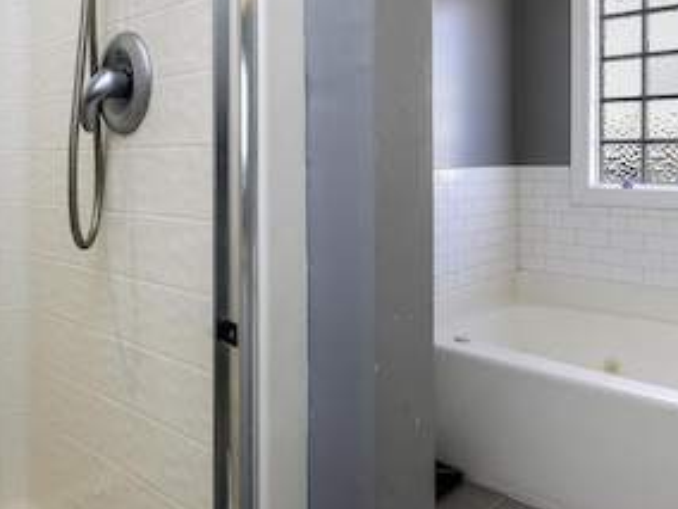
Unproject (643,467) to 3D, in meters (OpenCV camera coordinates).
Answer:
(0.92, 0.61, 1.74)

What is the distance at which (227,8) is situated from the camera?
637 mm

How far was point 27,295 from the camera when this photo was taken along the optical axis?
4.23 ft

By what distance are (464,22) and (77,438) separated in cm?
211

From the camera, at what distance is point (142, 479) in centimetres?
101

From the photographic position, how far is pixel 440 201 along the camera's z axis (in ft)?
7.61

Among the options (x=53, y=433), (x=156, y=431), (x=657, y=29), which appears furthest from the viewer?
(x=657, y=29)

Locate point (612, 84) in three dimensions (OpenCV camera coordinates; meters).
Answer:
(1.35, -0.85, 2.53)

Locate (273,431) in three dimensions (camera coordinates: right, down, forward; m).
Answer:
(-0.08, 0.21, 0.72)

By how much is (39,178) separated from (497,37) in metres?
2.16

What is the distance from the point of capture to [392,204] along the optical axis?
711 millimetres

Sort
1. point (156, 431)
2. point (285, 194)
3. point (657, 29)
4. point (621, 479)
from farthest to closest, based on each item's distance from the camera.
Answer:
point (657, 29)
point (621, 479)
point (156, 431)
point (285, 194)

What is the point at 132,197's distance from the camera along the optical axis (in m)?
0.95

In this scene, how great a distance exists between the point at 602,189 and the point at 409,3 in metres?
2.18

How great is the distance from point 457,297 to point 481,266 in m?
0.23

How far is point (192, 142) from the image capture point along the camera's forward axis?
2.70ft

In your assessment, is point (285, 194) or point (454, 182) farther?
point (454, 182)

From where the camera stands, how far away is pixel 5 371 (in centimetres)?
130

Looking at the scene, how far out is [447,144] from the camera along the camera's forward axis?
7.63ft

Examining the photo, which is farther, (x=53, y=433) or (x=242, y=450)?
(x=53, y=433)

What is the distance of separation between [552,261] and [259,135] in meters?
2.38

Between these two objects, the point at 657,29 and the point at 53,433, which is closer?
the point at 53,433

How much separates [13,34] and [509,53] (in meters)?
2.22
